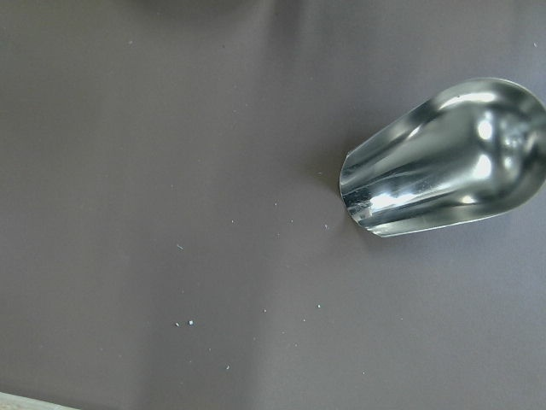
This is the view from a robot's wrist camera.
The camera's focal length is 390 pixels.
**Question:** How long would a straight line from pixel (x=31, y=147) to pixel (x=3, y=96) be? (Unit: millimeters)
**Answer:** The direct distance between pixel (x=31, y=147) and pixel (x=3, y=96) works out to 50 mm.

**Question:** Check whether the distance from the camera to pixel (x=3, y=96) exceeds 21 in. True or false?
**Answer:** False.

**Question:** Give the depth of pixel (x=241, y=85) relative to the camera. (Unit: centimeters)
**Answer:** Relative to the camera, pixel (x=241, y=85) sits at a depth of 32.6 cm.

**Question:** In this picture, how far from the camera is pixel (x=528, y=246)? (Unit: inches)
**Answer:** Seen from the camera, pixel (x=528, y=246) lies at a depth of 12.2 in.

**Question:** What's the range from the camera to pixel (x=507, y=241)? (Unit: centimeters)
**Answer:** Along the camera's viewing axis, pixel (x=507, y=241) is 31.2 cm out.

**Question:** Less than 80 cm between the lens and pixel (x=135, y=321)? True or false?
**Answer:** True.

